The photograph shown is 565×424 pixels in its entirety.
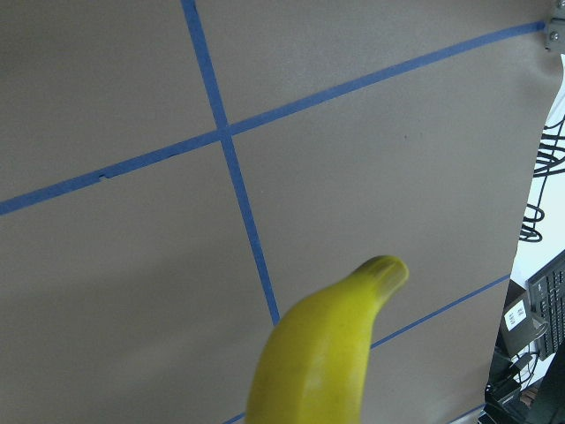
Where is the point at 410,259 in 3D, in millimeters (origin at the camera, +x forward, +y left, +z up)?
(539, -169, -60)

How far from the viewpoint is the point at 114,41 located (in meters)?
0.28

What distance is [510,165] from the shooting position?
1.733ft

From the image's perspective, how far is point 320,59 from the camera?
0.35 m

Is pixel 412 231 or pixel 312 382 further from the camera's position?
pixel 412 231

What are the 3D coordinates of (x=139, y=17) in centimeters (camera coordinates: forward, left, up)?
(27.9, 9.7, 13.4)

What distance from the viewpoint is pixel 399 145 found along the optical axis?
43.2cm

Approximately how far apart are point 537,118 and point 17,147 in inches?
21.66

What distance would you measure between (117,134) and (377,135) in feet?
0.80

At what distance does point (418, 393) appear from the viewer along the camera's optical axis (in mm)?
750

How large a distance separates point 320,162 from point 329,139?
0.98 inches

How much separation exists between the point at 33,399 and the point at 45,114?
287mm

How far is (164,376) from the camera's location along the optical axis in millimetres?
458

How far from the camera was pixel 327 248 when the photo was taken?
0.47 meters

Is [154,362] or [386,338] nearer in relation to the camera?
[154,362]

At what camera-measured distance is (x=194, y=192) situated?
36.1 cm

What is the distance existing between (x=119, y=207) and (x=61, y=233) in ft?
0.16

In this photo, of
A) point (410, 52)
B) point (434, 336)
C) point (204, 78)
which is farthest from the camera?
point (434, 336)

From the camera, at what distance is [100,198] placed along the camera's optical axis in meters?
0.33

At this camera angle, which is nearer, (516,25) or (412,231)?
(516,25)

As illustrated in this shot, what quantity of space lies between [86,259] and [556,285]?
104.7 cm

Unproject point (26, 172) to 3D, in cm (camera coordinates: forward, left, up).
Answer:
(29.7, 18.6, 3.0)

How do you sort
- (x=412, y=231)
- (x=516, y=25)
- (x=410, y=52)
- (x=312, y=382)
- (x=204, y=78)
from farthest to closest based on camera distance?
(x=412, y=231) → (x=516, y=25) → (x=410, y=52) → (x=204, y=78) → (x=312, y=382)
